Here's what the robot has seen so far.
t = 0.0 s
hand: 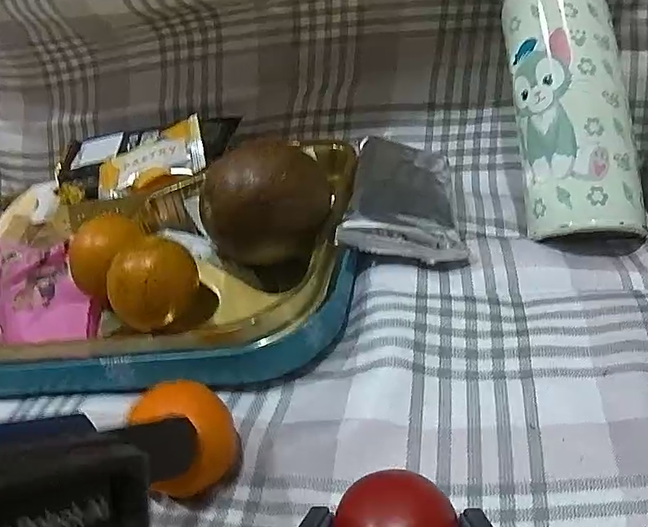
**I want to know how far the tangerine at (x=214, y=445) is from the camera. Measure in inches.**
Approx. 8 in.

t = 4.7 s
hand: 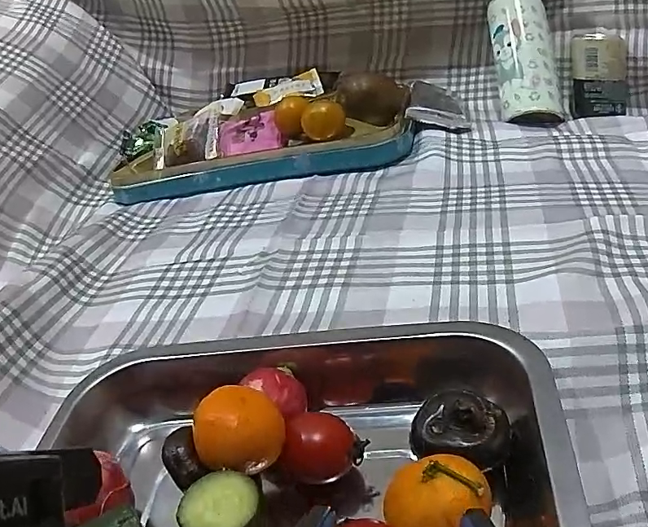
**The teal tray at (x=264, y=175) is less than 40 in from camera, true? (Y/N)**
Y.

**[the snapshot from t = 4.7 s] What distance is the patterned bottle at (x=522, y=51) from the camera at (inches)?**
Approx. 22 in.

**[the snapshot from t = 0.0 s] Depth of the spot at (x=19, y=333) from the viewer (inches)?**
Approx. 11 in.

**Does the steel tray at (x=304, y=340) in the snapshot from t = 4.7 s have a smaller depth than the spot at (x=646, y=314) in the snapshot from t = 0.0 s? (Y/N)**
N.

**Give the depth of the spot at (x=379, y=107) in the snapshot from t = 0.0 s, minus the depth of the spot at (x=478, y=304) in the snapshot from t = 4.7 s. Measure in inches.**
3 in.

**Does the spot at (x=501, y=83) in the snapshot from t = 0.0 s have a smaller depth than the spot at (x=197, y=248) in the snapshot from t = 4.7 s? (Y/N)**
Y.

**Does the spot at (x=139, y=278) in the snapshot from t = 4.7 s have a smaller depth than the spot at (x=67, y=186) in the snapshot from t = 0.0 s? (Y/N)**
N.

